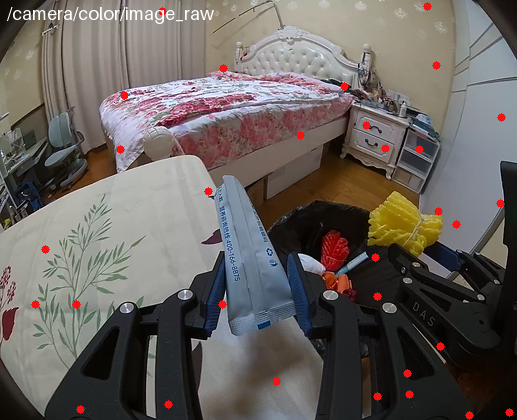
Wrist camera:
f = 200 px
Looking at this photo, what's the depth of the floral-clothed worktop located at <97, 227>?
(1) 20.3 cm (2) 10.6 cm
(1)

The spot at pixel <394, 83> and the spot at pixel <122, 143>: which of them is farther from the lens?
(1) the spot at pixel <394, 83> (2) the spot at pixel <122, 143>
(1)

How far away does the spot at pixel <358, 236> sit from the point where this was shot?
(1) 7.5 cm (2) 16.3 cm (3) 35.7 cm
(3)

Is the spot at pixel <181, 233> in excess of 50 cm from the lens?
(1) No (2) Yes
(1)

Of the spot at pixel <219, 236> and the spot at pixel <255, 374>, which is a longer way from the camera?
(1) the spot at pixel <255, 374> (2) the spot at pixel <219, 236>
(2)

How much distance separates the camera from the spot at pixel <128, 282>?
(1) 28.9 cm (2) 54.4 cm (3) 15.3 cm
(3)

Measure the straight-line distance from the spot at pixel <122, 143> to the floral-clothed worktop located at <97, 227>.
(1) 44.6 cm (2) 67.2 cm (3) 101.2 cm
(1)

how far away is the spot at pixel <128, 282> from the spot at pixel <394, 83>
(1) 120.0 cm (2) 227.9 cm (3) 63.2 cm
(2)

